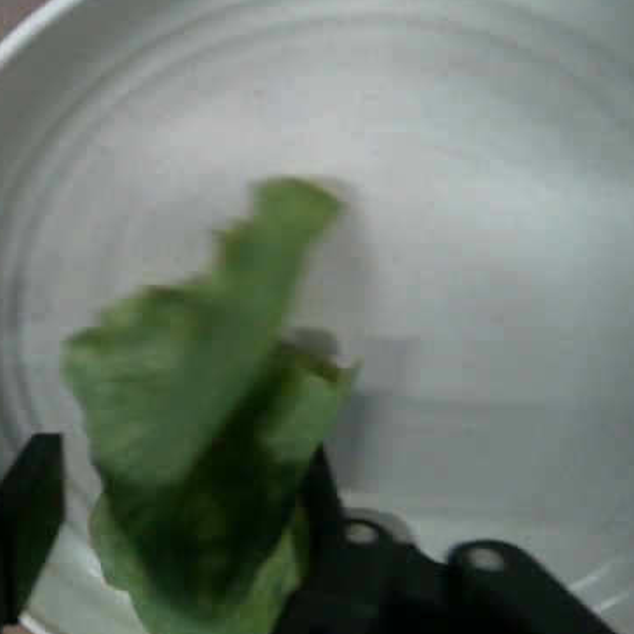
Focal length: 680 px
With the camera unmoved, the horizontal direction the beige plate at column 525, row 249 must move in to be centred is left.
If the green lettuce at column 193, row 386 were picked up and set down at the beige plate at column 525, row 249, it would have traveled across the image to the right.
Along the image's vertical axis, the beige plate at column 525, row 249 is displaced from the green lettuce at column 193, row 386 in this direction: up.
